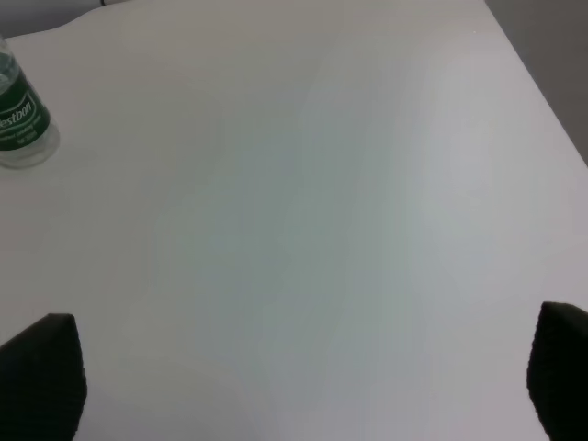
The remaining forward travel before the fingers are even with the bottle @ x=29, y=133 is 28.9 cm.
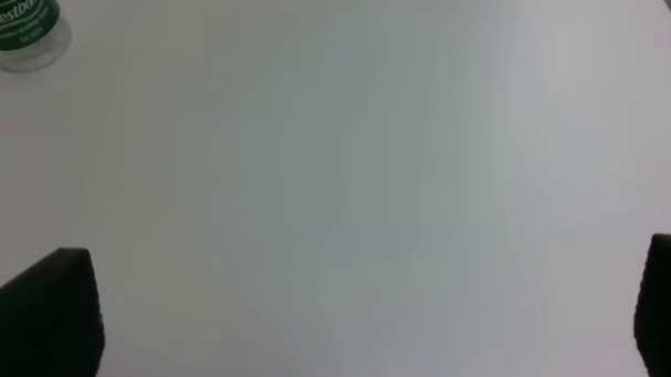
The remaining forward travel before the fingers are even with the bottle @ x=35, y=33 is 29.0 cm.
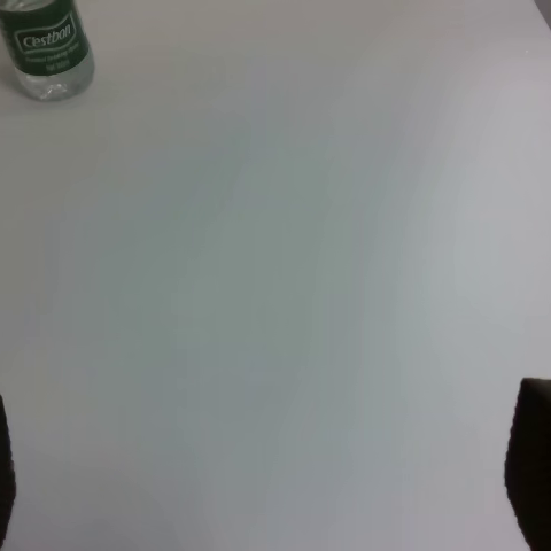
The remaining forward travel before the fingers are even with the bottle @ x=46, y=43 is 37.0 cm.
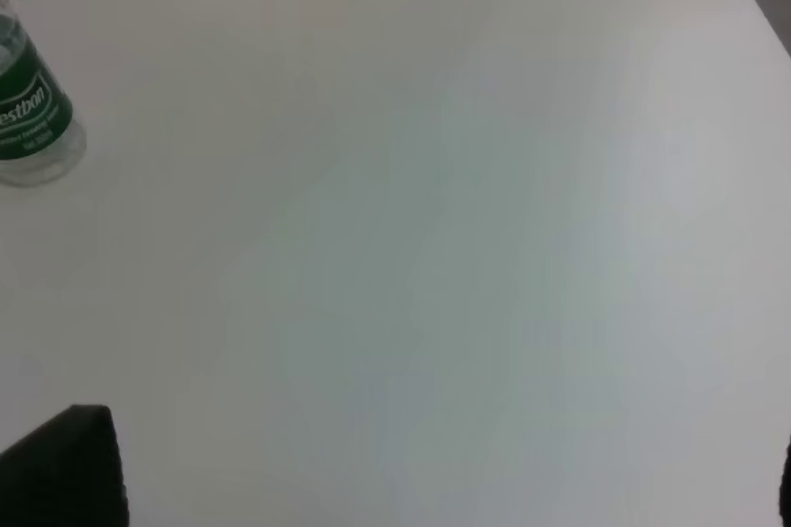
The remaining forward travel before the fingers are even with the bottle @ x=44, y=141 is 29.0 cm.
